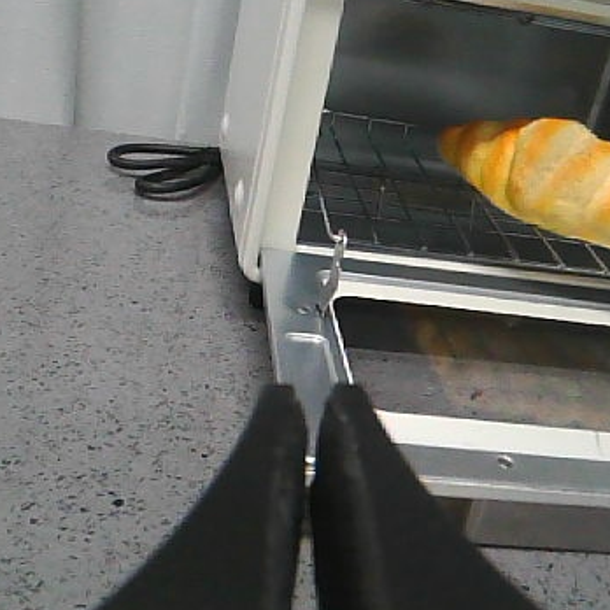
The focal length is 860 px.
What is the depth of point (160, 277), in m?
0.476
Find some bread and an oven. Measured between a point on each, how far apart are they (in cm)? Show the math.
Bread: at (547, 170), depth ≈ 43.4 cm
Oven: at (586, 395), depth ≈ 44.4 cm
Gap across the image ≈ 11.7 cm
Depth gap = 44.4 - 43.4 = 1.0 cm
Straight-line distance = √(gap across the image² + depth gap²) = √(11.7² + 1.0²) = 11.7 cm
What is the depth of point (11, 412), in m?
0.350
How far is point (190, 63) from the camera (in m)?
0.677
